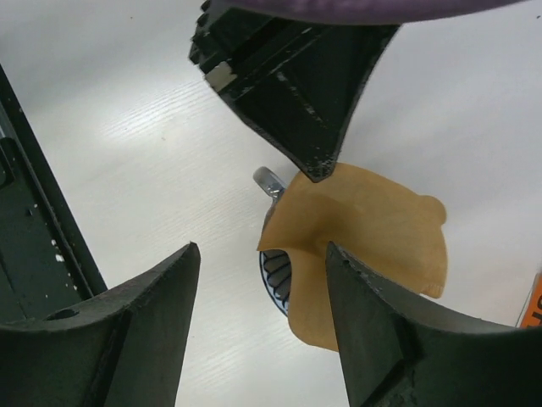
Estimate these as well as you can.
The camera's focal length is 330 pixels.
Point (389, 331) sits 74 millimeters from the camera.
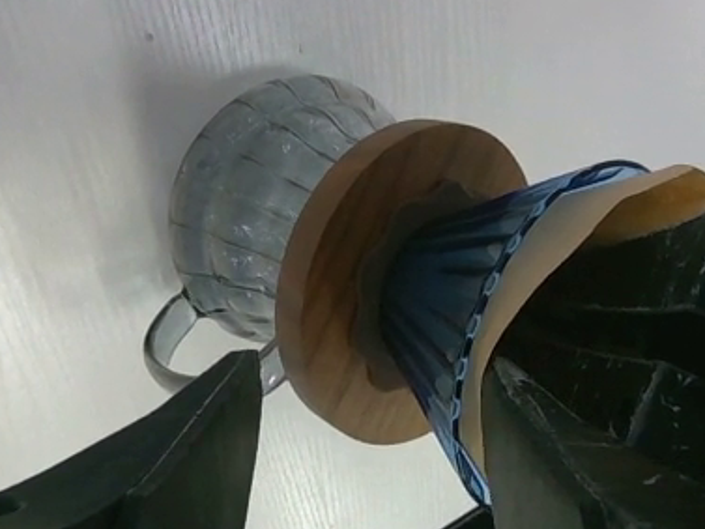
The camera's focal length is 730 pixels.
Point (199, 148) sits 276 millimeters from the camera.
